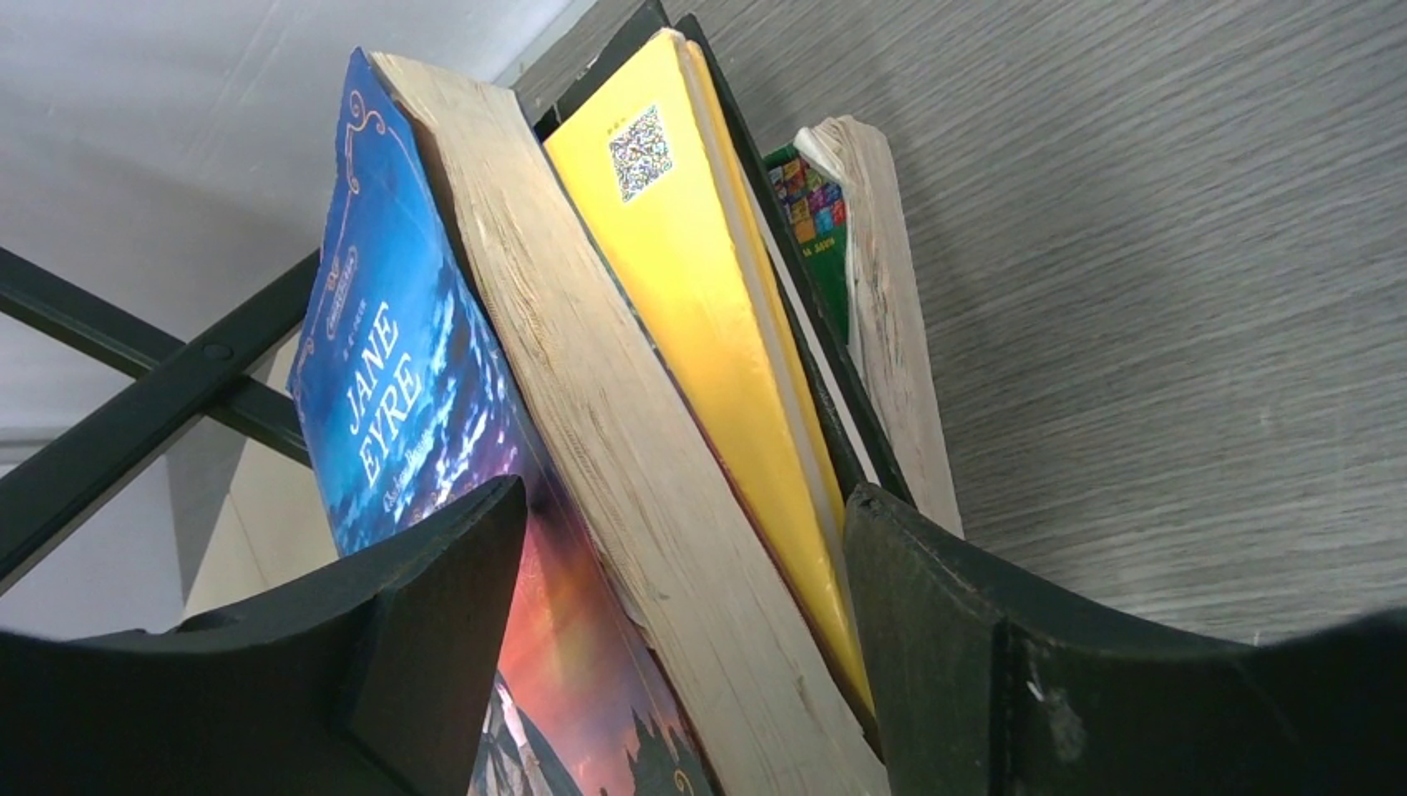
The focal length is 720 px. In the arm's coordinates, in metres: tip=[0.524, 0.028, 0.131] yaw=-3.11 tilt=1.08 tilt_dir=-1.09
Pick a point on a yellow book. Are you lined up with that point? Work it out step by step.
Yellow book: at (642, 156)
Going straight down, the gripper lands at: (680, 493)
Error right in the picture ≈ -0.019 m
Error up in the picture ≈ 0.080 m
Picture right, in the arm's axes = (cos(yaw), sin(yaw)) = (cos(-3.11), sin(-3.11)) = (-1.000, -0.032)
Picture up, in the arm's axes = (-sin(yaw), cos(yaw)) = (0.032, -1.000)
Move = error right × picture right + error up × picture up = -0.019 × (-1.000, -0.032) + 0.080 × (0.032, -1.000) = (0.022, -0.079) m
New position = tip + move = (0.524, 0.028) + (0.022, -0.079) = (0.546, -0.051) m
Distance to move = √(0.022² + (-0.079)²) = 0.082 m
Lined up (within 0.02 m)? 0.082 ≥ 0.02, so no
